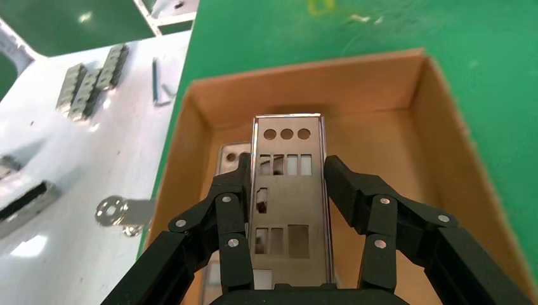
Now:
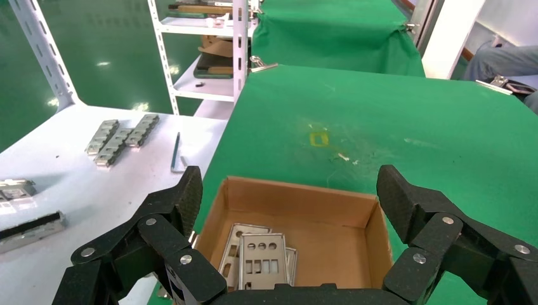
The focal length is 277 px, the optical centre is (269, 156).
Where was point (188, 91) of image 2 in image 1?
[169, 15]
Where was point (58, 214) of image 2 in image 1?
[44, 184]
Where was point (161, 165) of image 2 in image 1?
[142, 101]
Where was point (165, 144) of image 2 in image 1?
[142, 76]
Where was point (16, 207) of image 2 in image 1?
[8, 186]
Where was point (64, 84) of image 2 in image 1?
[9, 38]
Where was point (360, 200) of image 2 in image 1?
[395, 63]
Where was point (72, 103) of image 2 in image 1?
[31, 59]
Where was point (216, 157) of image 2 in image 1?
[187, 64]
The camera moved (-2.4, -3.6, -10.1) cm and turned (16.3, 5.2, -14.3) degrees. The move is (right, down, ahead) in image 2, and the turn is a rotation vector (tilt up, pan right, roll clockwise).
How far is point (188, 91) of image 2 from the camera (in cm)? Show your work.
Match in image 1: (169, 15)
Lens distortion: small
Corrected for the turn = (169, 15) rotated by (-16.3, -5.2, 14.3) degrees = (178, 79)
Parallax in y = 79 - 91 = -12 px
Pixels from centre = 79 - 156 = -77 px
Depth = (focal length × move down - pixels from centre × move ahead) / parallax = (277 × (-3.6) - (-77) × (-10.1)) / (-12) = (-997.2 - 777.7) / (-12) = -1774.9 / (-12) = 147.9 cm
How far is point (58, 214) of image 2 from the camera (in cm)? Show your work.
Match in image 1: (44, 184)
Lens distortion: small
Corrected for the turn = (44, 184) rotated by (-16.3, -5.2, 14.3) degrees = (-23, 204)
Parallax in x = -23 - 58 = -81 px
Pixels from centre = -23 - 269 = -292 px
Depth = (focal length × move right - pixels from centre × move ahead) / parallax = (277 × (-2.4) - (-292) × (-10.1)) / (-81) = (-664.8 - 2949.2) / (-81) = -3614 / (-81) = 44.6 cm
